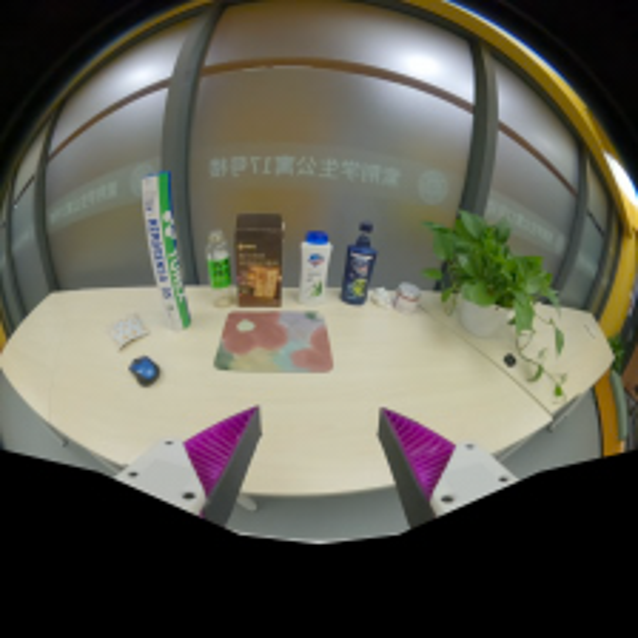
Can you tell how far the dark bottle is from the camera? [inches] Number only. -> 25.3
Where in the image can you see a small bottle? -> (217, 266)
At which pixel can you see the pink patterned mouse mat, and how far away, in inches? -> (274, 343), 22.3 inches
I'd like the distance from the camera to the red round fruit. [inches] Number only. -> Not in view
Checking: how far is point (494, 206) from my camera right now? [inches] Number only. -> 28.2
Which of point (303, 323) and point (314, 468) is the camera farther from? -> point (303, 323)
